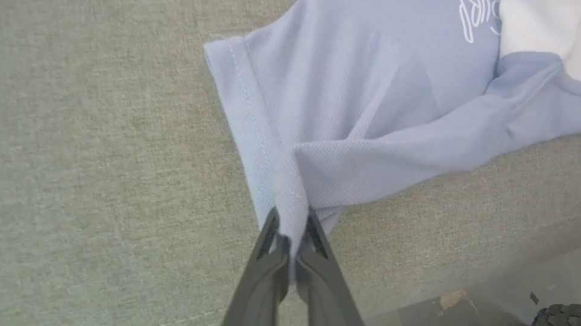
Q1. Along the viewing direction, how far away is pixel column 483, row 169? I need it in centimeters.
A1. 17.0

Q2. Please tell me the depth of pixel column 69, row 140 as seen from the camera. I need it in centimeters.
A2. 12.9

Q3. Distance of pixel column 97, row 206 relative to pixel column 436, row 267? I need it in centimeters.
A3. 17.2

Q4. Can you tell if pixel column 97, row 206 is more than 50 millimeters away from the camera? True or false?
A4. True.

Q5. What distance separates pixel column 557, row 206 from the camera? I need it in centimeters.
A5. 17.9

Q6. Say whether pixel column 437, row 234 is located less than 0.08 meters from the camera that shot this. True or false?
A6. False.

